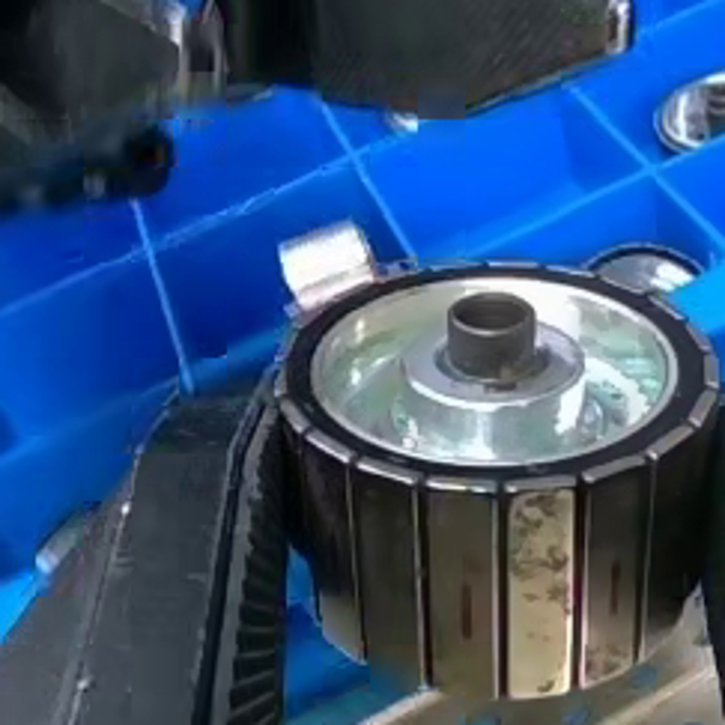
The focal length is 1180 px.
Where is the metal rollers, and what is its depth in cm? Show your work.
Position in the image: (496, 481)
Opposite edges: (290, 484), (699, 484)
Apparent span = 699 - 290 = 409 px
True span ≈ 3.0 cm
Distance from the camera = focal length · true span / apparent span = 1180 · 3.0 / 409 = 8.7 cm
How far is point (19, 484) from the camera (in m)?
0.238
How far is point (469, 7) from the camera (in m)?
0.128
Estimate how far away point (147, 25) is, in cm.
10.6
